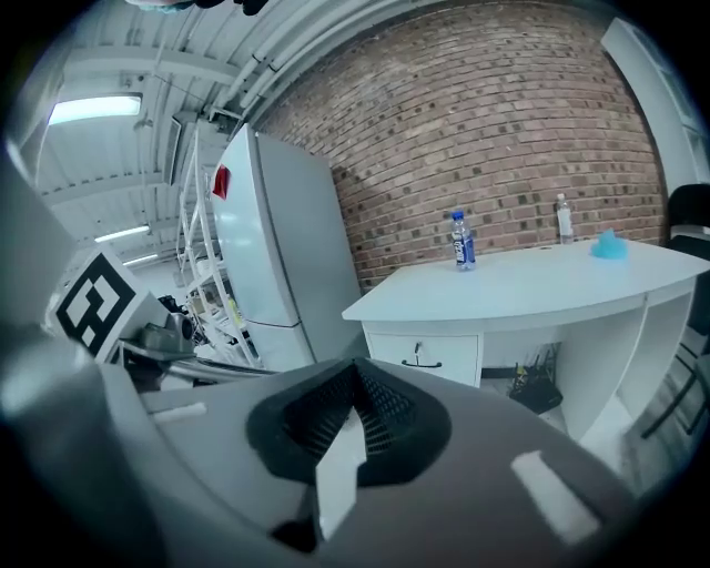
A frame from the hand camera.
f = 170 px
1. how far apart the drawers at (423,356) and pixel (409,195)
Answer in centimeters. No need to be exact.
It comes to 77 centimeters.
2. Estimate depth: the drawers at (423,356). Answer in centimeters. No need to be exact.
Roughly 42 centimeters from the viewpoint.
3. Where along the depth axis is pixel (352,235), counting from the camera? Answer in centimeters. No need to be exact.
Pixel (352,235) sits about 105 centimeters away.
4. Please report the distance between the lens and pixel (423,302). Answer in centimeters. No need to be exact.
41 centimeters or so.
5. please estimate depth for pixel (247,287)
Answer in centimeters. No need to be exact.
Maybe 70 centimeters.
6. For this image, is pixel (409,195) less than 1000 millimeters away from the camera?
yes
